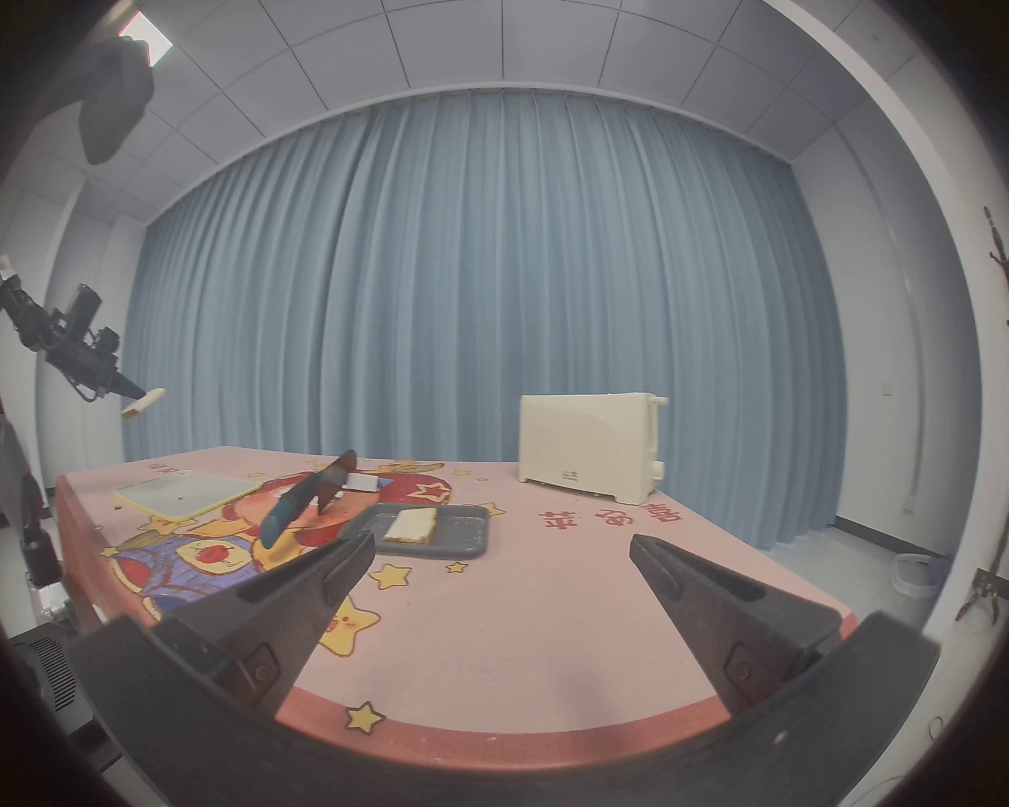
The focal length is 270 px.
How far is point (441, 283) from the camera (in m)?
1.142
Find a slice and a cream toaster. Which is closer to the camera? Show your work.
Slice: at (415, 525), depth ≈ 27.9 cm
Cream toaster: at (597, 444), depth ≈ 39.5 cm
Compare the depths: 27.9 < 39.5
Closer: slice
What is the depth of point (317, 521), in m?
0.289
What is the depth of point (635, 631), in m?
0.139
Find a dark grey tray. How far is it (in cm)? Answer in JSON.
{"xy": [464, 525], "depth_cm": 31.0}
